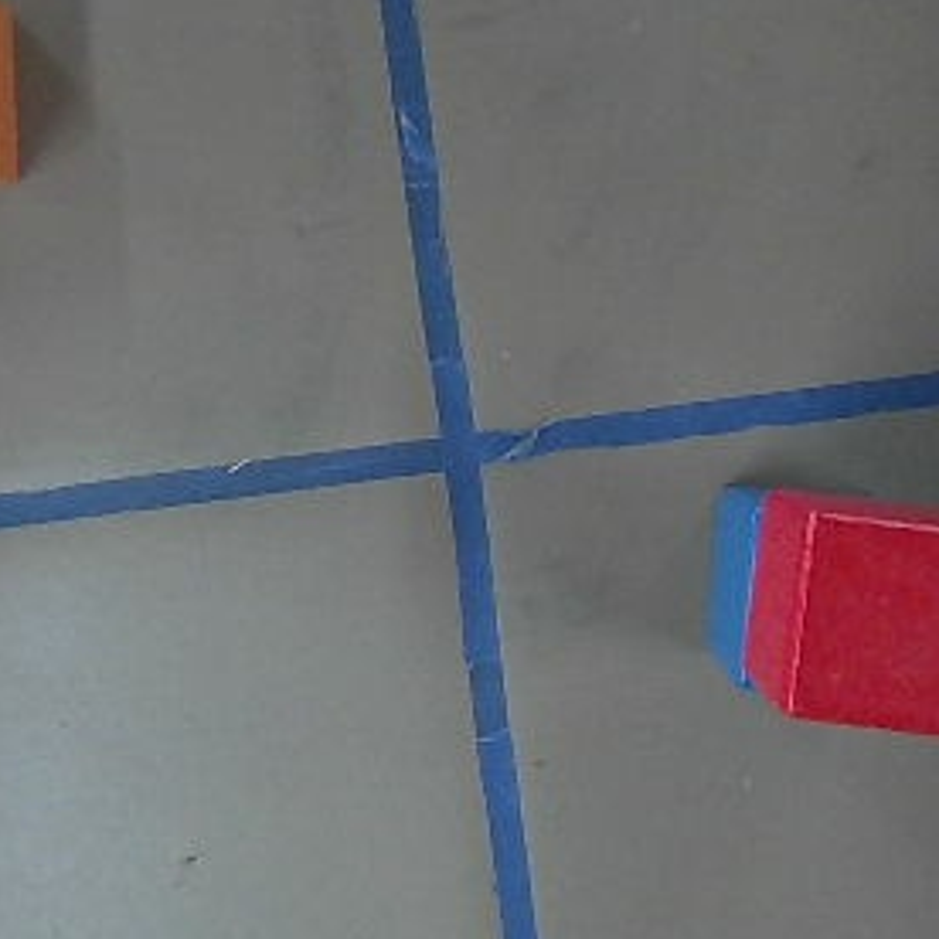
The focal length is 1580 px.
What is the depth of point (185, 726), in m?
0.459
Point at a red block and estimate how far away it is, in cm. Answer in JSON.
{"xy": [876, 600], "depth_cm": 36.1}
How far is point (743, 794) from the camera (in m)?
0.463
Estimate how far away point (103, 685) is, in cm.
45.8
